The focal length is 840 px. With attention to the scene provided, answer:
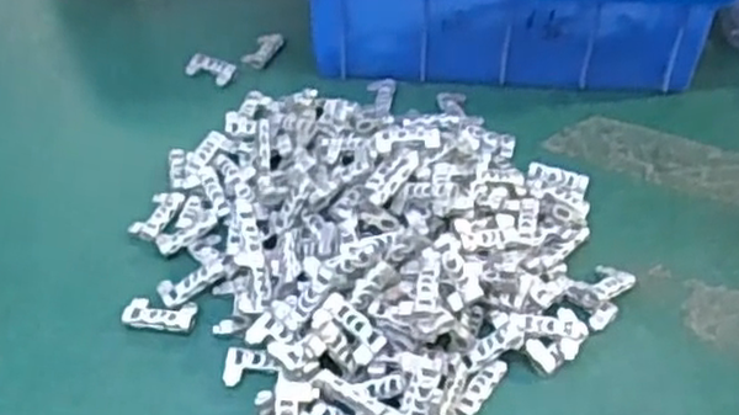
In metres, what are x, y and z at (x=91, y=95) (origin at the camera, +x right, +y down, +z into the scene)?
(-0.163, -0.066, 0.496)

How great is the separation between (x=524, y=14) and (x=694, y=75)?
114mm

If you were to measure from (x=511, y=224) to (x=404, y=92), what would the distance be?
0.460ft

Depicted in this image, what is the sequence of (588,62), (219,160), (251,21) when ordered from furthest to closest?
(251,21) → (588,62) → (219,160)

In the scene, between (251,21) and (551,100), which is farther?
(251,21)

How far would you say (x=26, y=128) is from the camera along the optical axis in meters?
0.47

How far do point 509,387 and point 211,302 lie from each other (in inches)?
5.30

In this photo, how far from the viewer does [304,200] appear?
0.39m

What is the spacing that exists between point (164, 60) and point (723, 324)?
34.8 cm

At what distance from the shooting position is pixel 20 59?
522mm

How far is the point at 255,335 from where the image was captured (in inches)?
13.64

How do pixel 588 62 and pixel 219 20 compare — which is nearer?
pixel 588 62

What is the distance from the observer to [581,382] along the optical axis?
0.35m

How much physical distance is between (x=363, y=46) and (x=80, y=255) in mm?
197

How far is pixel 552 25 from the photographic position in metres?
0.47

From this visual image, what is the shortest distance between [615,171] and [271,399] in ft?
0.73

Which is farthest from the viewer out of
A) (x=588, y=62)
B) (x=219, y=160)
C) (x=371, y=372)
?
(x=588, y=62)

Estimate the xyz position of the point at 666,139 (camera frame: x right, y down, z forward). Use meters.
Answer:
(0.164, -0.037, 0.461)

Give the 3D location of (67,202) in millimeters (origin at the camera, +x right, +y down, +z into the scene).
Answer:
(-154, -3, 431)

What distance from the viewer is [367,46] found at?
1.597ft

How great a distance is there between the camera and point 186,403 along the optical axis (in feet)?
1.12

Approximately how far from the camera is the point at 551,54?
0.48 metres

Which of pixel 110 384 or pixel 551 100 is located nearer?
pixel 110 384
